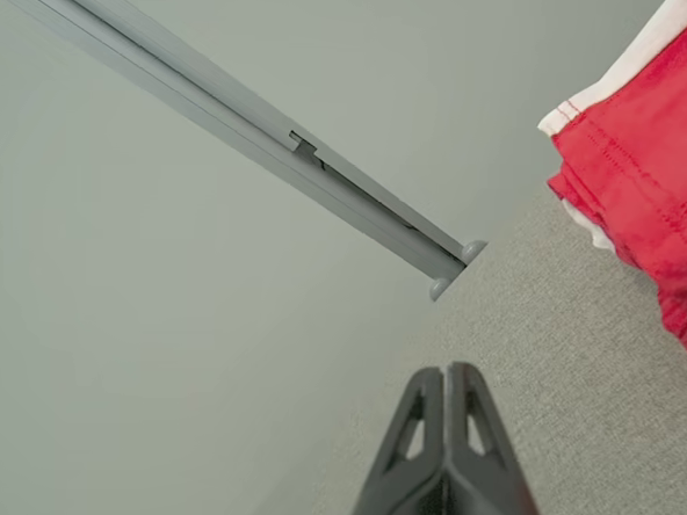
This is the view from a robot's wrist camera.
distance camera the point at (608, 329)
About 247 mm.
Who's farther from the camera here, the point at (115, 427) or the point at (494, 168)?
Looks like the point at (115, 427).
From the point at (477, 118), how far is the point at (608, 329)?
I'd say 493 mm.
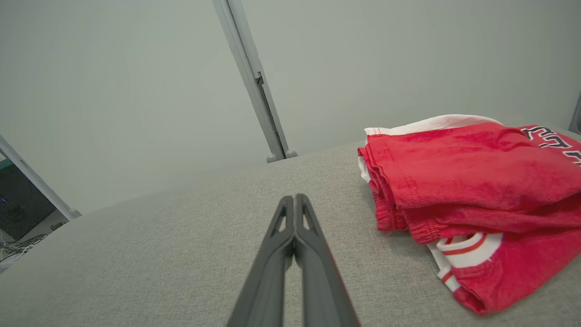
distance camera the point at (156, 285)
About 246 mm.
Who's farther from the camera here, the point at (93, 200) or the point at (136, 31)?
Looks like the point at (93, 200).
From the point at (136, 31), how far is the point at (374, 218)?
I'd say 796 mm.
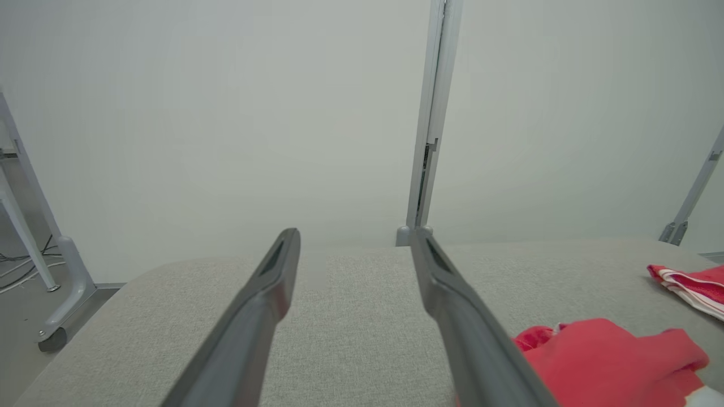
distance camera the point at (218, 189)
About 733 mm.
Who's farther from the camera here, the point at (420, 148) or the point at (501, 220)?
Looks like the point at (501, 220).
From the point at (206, 254), how far is the point at (218, 189)?
I'd say 216 mm.
